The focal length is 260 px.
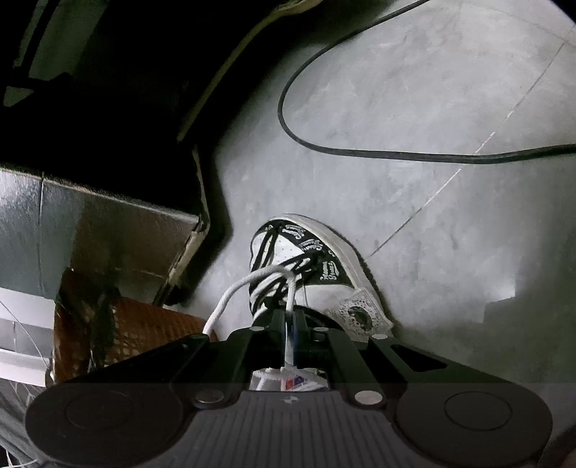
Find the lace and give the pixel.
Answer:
(252, 284)

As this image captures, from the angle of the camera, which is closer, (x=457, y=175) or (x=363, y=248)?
(x=457, y=175)

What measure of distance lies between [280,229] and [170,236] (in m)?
0.217

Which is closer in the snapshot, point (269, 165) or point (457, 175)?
point (457, 175)

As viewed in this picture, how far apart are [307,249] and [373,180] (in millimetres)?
105

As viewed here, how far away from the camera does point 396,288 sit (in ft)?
0.748

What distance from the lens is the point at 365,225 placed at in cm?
26.6

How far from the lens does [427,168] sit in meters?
0.222

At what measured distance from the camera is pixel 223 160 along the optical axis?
554 millimetres

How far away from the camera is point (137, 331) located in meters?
0.320

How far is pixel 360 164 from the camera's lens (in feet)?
0.931

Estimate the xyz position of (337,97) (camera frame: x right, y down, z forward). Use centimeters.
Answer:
(7.2, -22.4, 33.0)

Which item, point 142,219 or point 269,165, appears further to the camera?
point 269,165

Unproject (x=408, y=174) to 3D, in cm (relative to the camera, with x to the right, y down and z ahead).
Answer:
(12.0, -7.9, 23.8)

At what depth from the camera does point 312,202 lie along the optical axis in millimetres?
330

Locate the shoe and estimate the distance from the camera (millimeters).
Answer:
(306,252), 251 millimeters

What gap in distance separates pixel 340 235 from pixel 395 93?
189mm

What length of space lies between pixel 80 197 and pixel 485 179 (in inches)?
18.45

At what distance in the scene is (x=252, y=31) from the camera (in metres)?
0.359
